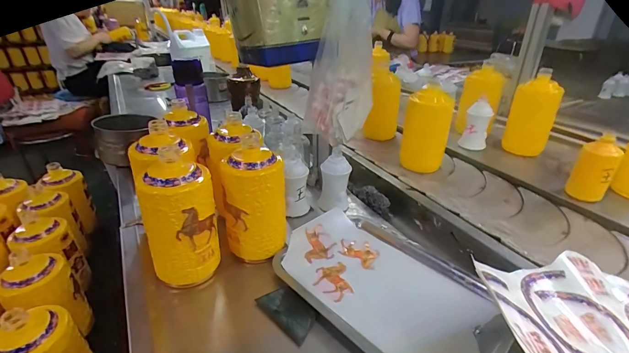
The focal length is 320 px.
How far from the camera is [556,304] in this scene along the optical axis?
0.360 meters

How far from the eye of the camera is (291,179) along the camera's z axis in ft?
1.891

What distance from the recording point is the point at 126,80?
1.442 meters

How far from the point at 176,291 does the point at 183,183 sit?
0.541ft

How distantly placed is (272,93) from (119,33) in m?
1.548

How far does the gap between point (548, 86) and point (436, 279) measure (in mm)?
523

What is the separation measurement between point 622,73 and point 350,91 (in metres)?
2.118

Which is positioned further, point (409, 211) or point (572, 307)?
point (409, 211)

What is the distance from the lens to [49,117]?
161.3cm

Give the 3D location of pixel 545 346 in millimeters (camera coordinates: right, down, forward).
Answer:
(214, 158, 300)

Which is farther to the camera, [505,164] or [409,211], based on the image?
[505,164]

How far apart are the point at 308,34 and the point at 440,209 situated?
0.361 metres

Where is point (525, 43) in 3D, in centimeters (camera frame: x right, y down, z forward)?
(58.0, -36.7, 89.0)

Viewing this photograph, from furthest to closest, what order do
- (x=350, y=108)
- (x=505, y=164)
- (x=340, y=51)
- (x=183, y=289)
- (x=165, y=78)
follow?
(x=165, y=78), (x=505, y=164), (x=350, y=108), (x=340, y=51), (x=183, y=289)

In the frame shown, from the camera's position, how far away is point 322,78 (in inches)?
20.54

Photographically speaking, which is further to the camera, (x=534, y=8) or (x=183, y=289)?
(x=534, y=8)

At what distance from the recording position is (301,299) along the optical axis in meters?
0.418

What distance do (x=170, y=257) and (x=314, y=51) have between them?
362 millimetres

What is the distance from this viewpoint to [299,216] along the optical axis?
0.597m

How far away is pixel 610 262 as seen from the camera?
0.459 metres

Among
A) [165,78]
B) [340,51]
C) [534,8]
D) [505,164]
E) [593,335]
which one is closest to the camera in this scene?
[593,335]

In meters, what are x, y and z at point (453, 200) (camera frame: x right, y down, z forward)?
(0.252, 0.043, 0.587)

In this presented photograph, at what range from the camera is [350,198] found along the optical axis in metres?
0.650
